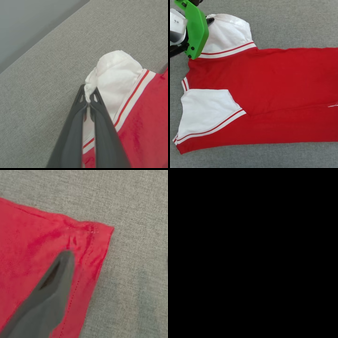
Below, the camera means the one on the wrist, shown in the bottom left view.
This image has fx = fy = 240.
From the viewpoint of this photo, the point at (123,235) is 0.19 metres away.
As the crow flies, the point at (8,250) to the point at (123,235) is 0.09 metres.
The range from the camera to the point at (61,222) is 0.19 metres.
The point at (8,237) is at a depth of 0.19 metres.
